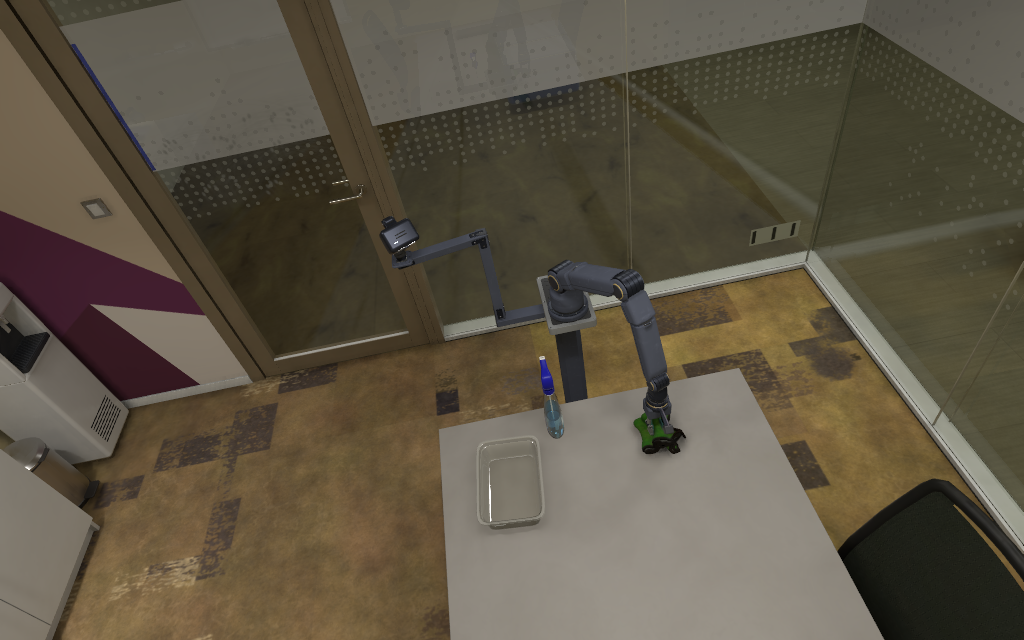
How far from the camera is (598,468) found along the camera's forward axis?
1.839 metres

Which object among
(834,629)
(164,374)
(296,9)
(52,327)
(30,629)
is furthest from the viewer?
(164,374)

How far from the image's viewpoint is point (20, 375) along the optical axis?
2692mm

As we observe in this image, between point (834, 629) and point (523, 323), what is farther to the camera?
point (523, 323)

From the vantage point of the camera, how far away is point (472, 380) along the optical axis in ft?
10.334

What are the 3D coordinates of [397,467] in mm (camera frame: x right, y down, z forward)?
(-532, 686, 2848)

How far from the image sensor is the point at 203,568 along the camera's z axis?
2639 millimetres

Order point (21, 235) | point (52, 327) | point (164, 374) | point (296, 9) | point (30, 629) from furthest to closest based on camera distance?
point (164, 374)
point (52, 327)
point (21, 235)
point (30, 629)
point (296, 9)

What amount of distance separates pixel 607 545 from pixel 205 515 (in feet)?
6.745

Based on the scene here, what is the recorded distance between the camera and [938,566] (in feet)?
4.447

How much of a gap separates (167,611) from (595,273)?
2.278m

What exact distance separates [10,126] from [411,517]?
2.169m

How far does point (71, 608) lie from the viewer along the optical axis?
8.541 ft

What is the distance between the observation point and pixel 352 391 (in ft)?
10.582

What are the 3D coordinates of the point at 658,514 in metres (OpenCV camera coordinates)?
(0.409, 0.543, 1.709)

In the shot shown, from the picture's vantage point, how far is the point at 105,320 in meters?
2.969

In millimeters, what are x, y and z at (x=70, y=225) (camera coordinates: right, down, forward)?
(-1874, -401, 2600)

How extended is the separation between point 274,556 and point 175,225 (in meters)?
1.497

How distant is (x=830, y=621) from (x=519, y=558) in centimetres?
77.3

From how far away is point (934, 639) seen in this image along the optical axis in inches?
53.67

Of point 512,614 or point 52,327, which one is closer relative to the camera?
point 512,614

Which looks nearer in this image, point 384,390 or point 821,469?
point 821,469

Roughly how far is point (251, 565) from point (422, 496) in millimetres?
769
